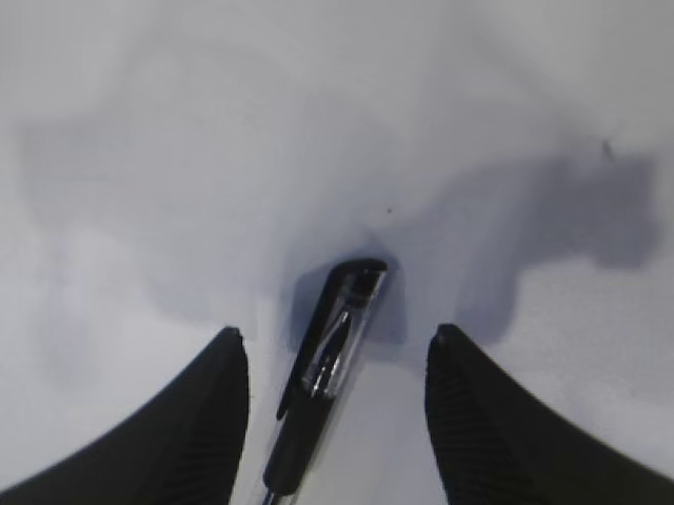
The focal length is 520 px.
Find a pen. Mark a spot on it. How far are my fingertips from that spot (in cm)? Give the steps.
Where the fingertips would meet: pixel (334, 340), depth ~ 12.1 cm
Pen: pixel (352, 286), depth ~ 12.4 cm
Ahead = object depth - fingertip depth = 12.4 - 12.1 = 0.3 cm
Right of the fingertips ~ 0.4 cm
Down from the fingertips ~ -1.2 cm
Straight-line distance = sqrt(ahead**2 + right**2 + down**2) = sqrt(0.3**2 + 0.4**2 + (-1.2)**2) = 1.3 cm
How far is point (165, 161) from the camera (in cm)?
12.9
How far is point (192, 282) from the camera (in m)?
0.135
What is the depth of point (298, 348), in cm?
13.5
